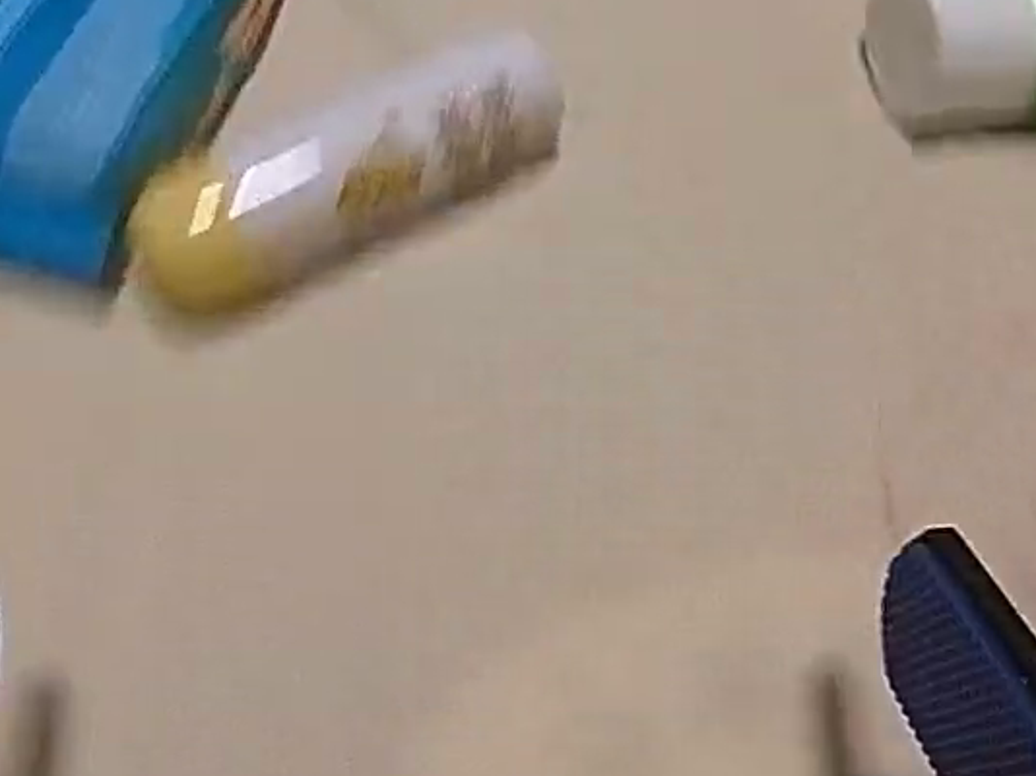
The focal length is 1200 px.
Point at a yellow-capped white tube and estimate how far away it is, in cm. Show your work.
Location: (350, 177)
Edge pixels: (129, 271), (561, 97)
Size in pixels = sqrt((561 - 129)**2 + (271 - 97)**2) = 466 px
Real size ~ 6.7 cm
Depth = focal length * real size / size in pixels = 1200 * 6.7 / 466 = 17.3 cm
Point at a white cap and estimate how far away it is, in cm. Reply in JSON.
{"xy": [955, 45], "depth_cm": 17.6}
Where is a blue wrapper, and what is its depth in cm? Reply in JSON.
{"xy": [107, 51], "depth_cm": 17.5}
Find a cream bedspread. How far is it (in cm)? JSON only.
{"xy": [641, 449], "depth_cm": 15.5}
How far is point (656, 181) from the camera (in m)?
0.182
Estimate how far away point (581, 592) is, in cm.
14.3
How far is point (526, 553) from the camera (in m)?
0.146
